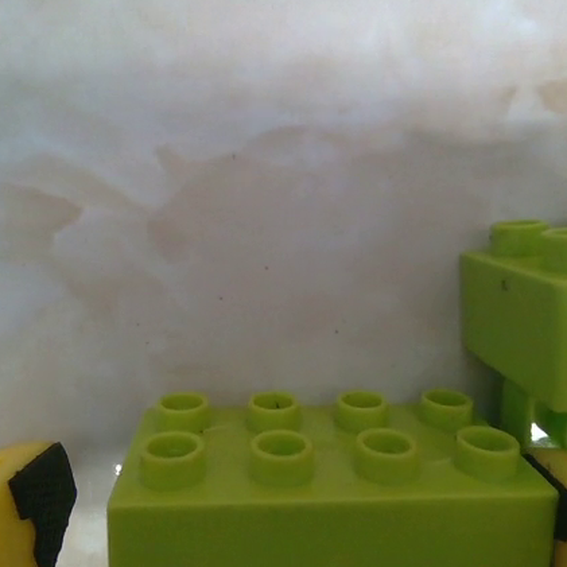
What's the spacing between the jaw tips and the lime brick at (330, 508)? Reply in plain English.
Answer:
Straight-line range from the fingertips to the lime brick at (330, 508): 2.4 centimetres.
